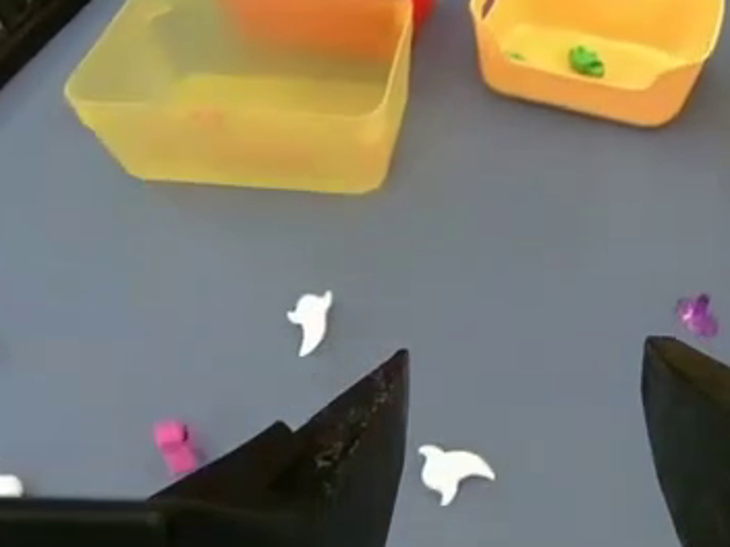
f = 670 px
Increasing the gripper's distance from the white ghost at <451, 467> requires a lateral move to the right.
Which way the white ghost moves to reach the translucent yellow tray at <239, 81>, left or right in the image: left.
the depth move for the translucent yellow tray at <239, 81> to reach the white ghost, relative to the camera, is closer
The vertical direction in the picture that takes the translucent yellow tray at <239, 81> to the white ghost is down.
